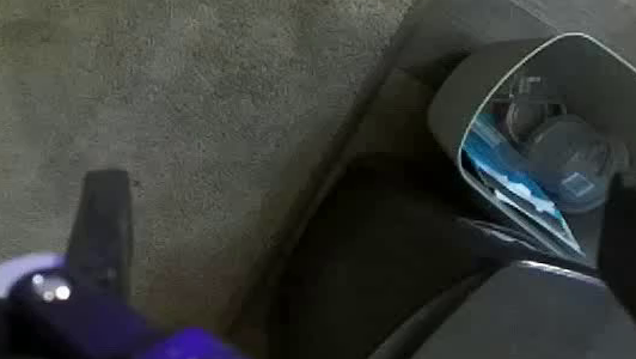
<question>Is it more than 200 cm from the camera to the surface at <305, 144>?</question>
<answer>no</answer>
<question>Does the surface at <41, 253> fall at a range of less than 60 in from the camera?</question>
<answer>yes</answer>
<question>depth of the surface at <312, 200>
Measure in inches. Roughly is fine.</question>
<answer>48 in</answer>
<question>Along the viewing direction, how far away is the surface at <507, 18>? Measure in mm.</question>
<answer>1198 mm</answer>
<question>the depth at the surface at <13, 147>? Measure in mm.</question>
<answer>1140 mm</answer>
